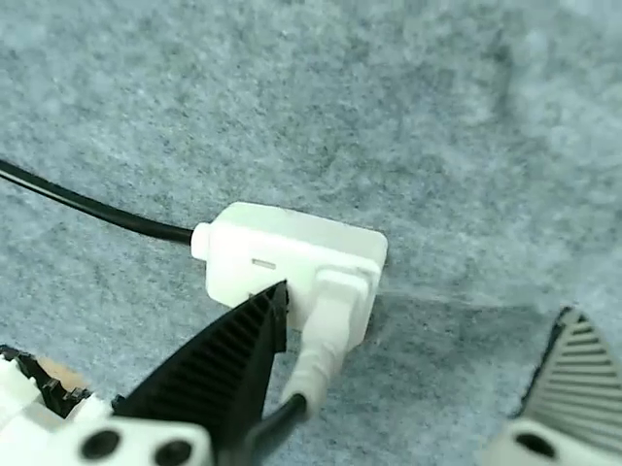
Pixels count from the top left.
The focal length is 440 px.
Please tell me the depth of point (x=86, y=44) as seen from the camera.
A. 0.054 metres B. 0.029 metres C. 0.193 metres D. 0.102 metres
D. 0.102 metres
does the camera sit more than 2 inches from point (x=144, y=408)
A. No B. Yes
B. Yes
